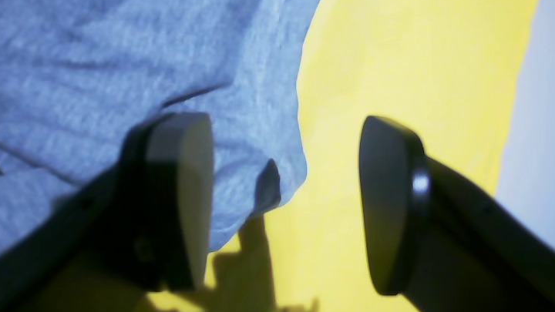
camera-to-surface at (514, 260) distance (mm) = 64
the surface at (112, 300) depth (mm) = 82
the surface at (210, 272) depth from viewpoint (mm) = 218
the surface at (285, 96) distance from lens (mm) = 228
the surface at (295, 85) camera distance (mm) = 232
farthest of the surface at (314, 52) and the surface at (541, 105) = surface at (541, 105)
